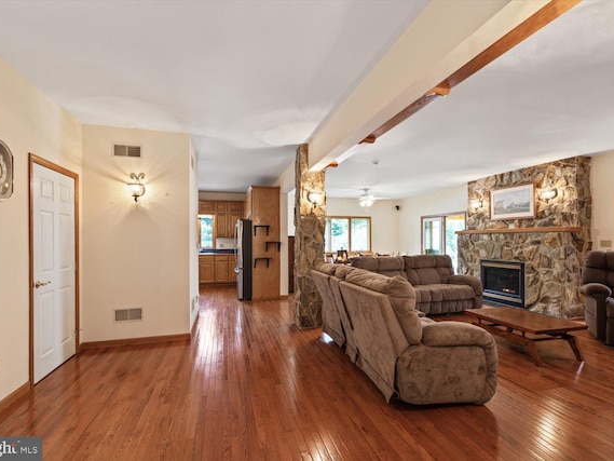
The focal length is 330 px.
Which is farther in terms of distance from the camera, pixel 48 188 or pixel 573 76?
pixel 48 188

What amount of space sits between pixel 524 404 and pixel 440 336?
37.4 inches

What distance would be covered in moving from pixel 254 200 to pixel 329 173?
178 cm

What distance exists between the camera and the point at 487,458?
2.05 m

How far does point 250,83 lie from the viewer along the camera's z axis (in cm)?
307

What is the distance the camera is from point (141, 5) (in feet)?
6.86

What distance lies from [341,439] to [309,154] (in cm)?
376

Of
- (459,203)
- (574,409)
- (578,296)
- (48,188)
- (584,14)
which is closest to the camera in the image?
(584,14)

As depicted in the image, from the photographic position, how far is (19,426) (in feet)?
8.12

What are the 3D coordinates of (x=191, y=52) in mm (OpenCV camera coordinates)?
(-905, -1399, 2584)

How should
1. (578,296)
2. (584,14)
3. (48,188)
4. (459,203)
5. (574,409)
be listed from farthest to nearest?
1. (459,203)
2. (578,296)
3. (48,188)
4. (574,409)
5. (584,14)

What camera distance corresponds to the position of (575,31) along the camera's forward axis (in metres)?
2.28

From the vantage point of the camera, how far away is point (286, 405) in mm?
2705

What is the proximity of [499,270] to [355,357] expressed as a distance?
16.2 ft

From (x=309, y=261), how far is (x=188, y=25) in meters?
3.44

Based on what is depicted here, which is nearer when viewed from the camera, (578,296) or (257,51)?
(257,51)

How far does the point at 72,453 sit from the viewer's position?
7.07 ft

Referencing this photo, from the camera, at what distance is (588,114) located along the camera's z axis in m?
3.71

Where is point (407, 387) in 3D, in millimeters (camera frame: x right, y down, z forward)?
(799, 1243, 2579)

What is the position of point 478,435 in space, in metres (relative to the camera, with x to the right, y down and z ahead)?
(1.21, 1.44, 2.27)

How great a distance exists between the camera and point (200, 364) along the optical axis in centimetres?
360

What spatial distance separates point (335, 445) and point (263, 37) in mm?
2909

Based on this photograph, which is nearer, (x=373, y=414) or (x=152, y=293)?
(x=373, y=414)
